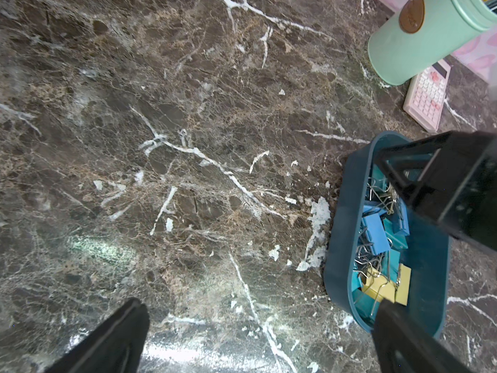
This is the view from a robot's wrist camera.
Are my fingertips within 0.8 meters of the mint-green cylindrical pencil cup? yes
